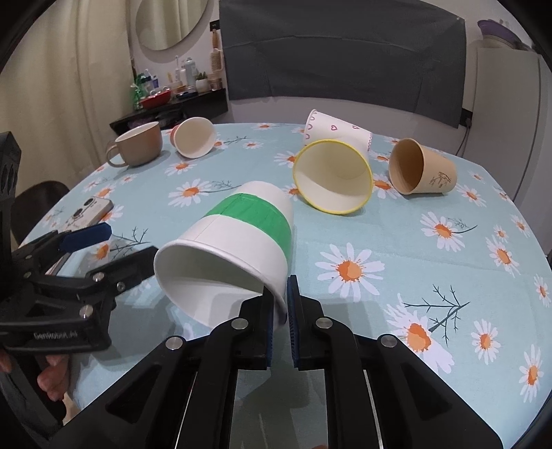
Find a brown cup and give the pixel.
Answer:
(421, 169)

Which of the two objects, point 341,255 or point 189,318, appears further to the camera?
point 341,255

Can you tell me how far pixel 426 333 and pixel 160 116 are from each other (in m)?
1.16

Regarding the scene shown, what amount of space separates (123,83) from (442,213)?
1.55 meters

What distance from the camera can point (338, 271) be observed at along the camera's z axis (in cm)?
15.7

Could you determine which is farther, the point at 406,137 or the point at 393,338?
the point at 406,137

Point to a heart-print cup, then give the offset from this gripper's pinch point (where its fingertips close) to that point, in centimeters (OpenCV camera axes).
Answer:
[331,131], offset (7.4, -16.7, 12.5)

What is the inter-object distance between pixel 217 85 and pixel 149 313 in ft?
3.64

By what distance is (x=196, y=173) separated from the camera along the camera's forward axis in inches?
11.50

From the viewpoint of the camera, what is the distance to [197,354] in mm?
63

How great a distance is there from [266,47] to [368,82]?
0.49 meters

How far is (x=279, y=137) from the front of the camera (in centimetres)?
38.7

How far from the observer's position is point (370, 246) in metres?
0.17

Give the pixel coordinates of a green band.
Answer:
[253, 212]

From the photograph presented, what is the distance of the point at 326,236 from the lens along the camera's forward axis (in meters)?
0.18

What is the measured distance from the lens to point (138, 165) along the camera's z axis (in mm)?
348

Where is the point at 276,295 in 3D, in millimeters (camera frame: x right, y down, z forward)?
(0, 29, 92)

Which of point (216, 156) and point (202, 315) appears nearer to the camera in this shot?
point (202, 315)

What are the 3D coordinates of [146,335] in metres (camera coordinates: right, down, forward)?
(-0.094, 0.076, 0.119)

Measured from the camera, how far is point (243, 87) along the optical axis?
2.900 ft

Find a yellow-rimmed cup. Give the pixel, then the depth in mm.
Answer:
(335, 176), 218 mm
